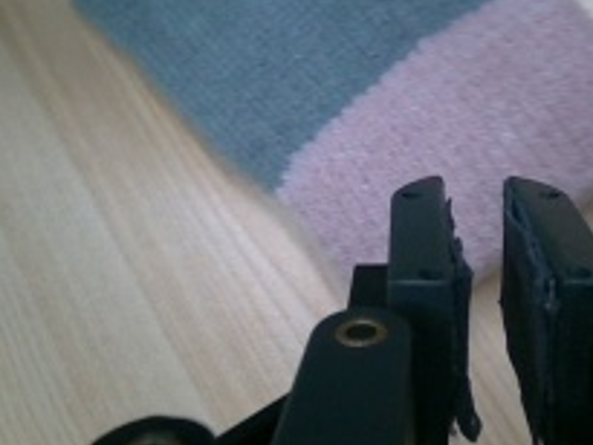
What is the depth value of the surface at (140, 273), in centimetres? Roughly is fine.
~18 centimetres
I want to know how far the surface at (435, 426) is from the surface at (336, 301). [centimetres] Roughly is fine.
~8 centimetres
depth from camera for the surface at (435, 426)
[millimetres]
~75 millimetres
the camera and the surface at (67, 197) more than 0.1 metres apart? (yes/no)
yes
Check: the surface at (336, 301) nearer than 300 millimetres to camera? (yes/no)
yes
